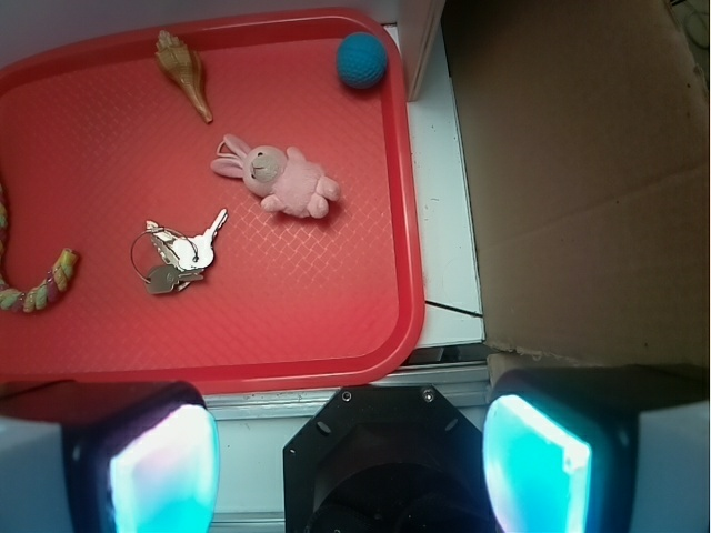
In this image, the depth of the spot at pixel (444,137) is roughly 29.8 cm.
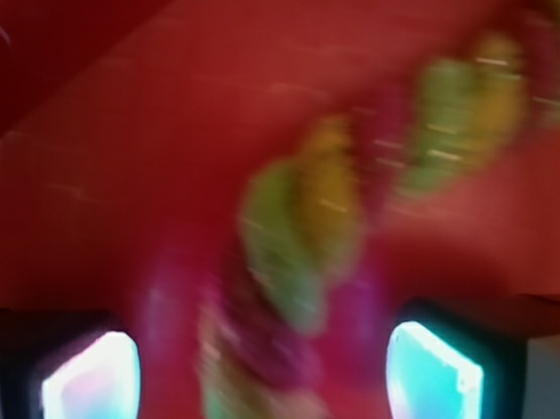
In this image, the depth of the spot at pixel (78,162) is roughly 6.6 cm.
